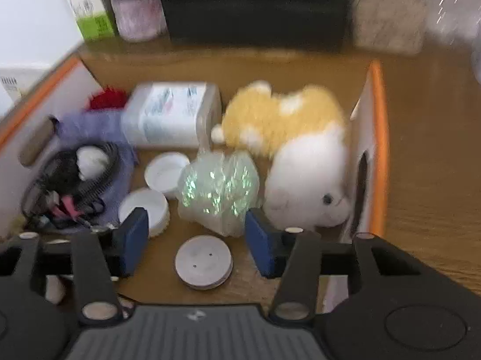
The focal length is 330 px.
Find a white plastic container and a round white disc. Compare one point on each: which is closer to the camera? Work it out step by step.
White plastic container: pixel (173, 113), depth ≈ 29.5 cm
Round white disc: pixel (204, 262), depth ≈ 22.0 cm
Depths: 22.0 < 29.5
Closer to the camera: round white disc
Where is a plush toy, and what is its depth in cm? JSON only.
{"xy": [298, 150], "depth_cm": 22.3}
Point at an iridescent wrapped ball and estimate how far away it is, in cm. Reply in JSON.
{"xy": [219, 185], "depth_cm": 22.3}
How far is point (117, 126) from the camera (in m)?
0.33
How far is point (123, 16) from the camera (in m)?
0.51
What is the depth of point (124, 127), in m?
0.31
